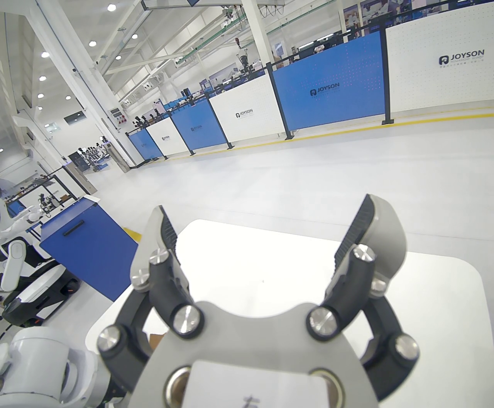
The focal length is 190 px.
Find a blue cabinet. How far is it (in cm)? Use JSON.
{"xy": [88, 247], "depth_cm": 120.3}
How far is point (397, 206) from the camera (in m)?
1.36
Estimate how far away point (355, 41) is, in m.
2.12
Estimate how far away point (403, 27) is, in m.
1.80
